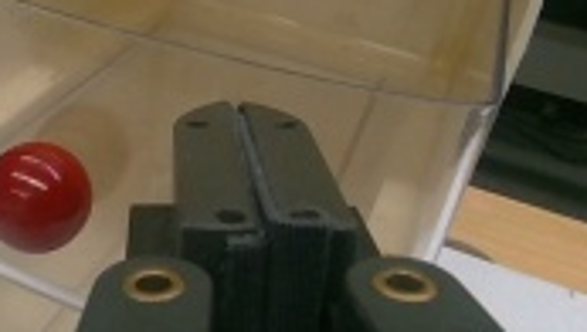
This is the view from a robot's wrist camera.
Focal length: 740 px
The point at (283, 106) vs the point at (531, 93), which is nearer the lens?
point at (283, 106)
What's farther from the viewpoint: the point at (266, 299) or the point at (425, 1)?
point at (425, 1)
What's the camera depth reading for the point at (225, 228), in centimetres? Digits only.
7.5
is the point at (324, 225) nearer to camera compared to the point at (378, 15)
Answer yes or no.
Yes.
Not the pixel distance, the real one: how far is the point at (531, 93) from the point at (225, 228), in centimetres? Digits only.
207.3
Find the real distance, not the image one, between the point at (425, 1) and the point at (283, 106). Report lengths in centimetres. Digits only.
18.9
